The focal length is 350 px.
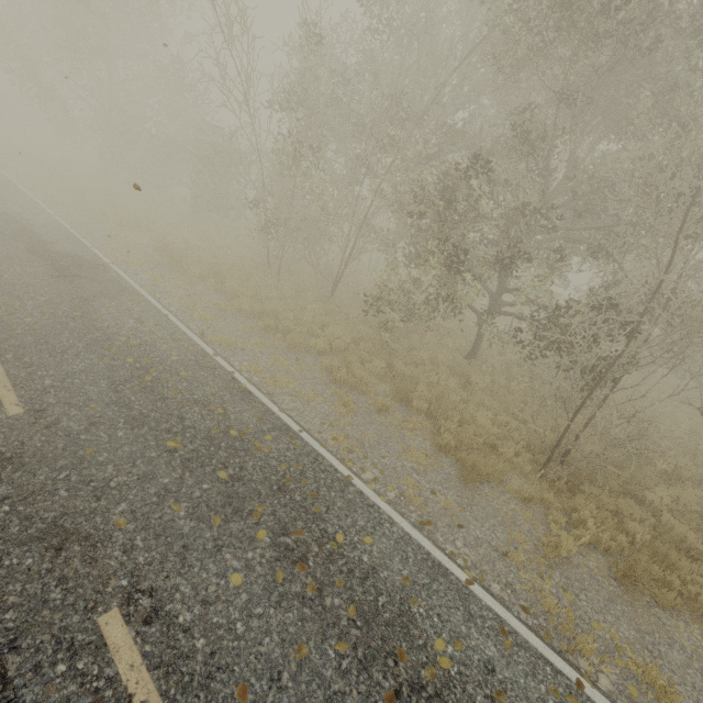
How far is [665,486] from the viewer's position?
852cm

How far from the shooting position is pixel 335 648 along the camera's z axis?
373 cm

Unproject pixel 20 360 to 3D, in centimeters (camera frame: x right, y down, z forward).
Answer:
(-582, 16, 618)

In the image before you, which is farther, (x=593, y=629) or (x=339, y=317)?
(x=339, y=317)

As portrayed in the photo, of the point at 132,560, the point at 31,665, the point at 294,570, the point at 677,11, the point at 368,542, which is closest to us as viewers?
the point at 31,665

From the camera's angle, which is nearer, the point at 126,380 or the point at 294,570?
the point at 294,570

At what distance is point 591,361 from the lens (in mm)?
7496

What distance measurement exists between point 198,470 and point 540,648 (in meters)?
5.16

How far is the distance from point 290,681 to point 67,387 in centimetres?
557

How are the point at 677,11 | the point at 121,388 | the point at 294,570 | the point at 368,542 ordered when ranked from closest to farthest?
the point at 294,570 → the point at 368,542 → the point at 121,388 → the point at 677,11

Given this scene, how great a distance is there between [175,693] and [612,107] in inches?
573

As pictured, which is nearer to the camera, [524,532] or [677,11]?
[524,532]

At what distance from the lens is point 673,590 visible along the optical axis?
601 cm

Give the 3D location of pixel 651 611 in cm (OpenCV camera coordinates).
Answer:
(483, 418, 566)

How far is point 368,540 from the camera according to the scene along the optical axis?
16.6 feet

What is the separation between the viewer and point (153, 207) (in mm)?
20234

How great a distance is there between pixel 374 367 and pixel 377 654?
6.74 m

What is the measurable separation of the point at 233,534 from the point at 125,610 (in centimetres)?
127

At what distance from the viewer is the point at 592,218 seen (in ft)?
35.9

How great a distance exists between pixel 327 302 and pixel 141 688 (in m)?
12.4

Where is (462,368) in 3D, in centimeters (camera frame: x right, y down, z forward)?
(360, 55, 1134)

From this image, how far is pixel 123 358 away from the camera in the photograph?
7.07m

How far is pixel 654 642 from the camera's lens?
518cm
